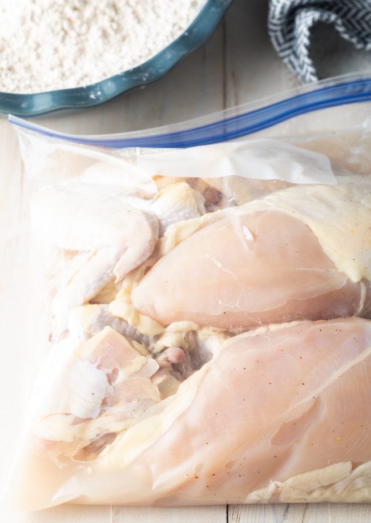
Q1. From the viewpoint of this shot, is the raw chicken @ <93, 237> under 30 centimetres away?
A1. No

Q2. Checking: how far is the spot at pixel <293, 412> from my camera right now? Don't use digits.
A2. Sixty centimetres

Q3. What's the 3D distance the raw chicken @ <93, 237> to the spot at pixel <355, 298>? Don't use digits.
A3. Seventeen centimetres

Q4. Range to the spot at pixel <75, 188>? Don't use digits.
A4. Sixty-eight centimetres

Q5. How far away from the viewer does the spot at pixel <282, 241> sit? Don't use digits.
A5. Sixty-three centimetres

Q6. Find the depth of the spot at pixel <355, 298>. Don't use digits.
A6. Sixty-two centimetres

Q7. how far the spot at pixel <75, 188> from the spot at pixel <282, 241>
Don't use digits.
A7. Fifteen centimetres

